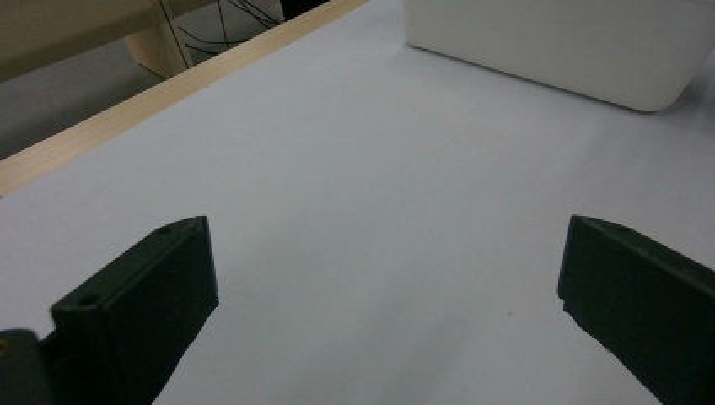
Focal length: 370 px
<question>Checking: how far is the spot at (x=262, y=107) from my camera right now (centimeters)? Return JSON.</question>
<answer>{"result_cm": 35.7}</answer>
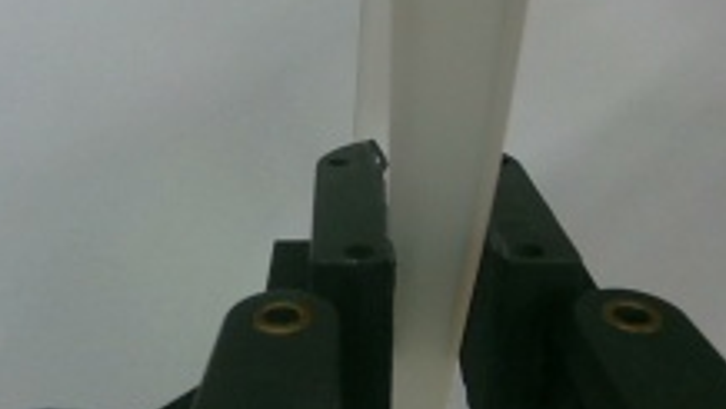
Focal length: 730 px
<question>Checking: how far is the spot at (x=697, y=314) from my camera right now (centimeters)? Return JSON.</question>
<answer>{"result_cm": 20.5}</answer>
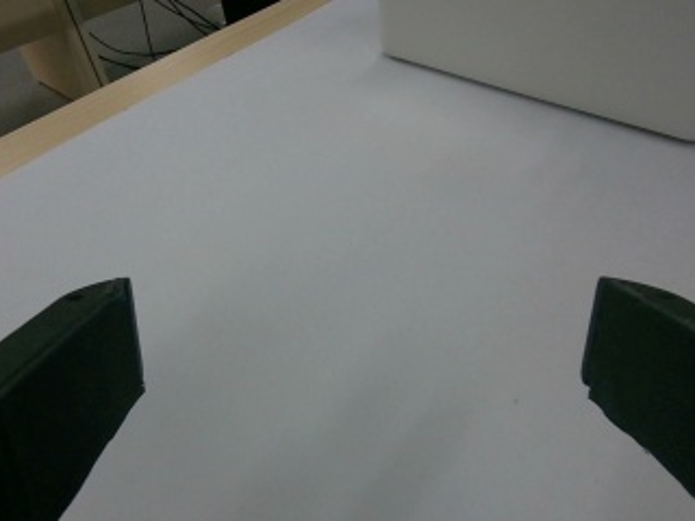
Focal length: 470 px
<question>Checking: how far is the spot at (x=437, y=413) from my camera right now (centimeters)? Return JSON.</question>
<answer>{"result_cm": 20.2}</answer>
